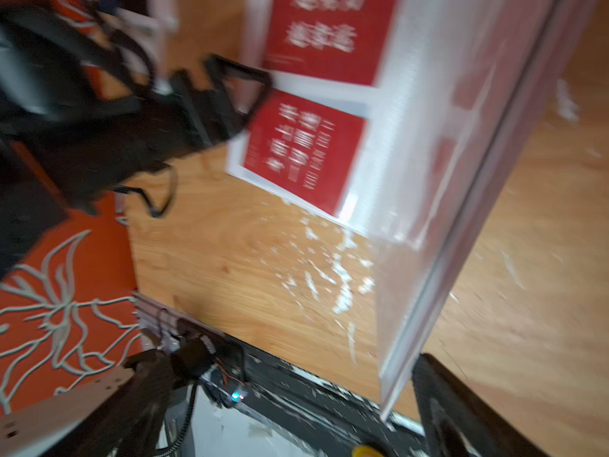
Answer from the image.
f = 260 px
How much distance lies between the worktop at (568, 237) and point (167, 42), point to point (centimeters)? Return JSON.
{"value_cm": 49.2}

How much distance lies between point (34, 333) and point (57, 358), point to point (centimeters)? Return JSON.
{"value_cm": 7.5}

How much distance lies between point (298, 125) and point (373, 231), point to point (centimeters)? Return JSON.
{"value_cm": 13.3}

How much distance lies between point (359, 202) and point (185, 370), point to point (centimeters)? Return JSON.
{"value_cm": 37.0}

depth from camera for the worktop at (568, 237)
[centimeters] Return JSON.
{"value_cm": 19.2}

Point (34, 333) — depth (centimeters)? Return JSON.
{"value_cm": 49.3}

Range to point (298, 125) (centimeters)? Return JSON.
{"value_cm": 27.9}

